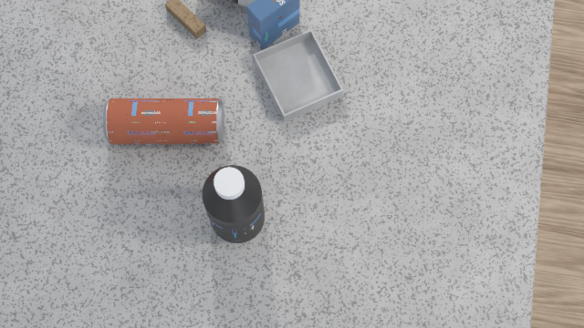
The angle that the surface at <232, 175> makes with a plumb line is 90 deg.
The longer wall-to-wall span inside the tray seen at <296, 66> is 8 cm.
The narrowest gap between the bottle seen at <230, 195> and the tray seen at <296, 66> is 10 cm.
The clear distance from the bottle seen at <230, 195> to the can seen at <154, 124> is 5 cm.
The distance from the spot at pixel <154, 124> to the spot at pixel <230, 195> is 17 cm.
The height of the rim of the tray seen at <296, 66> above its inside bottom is 2 cm.
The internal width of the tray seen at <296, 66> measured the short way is 7 cm.
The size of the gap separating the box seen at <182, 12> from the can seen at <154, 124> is 9 cm.
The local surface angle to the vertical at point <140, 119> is 73 deg.
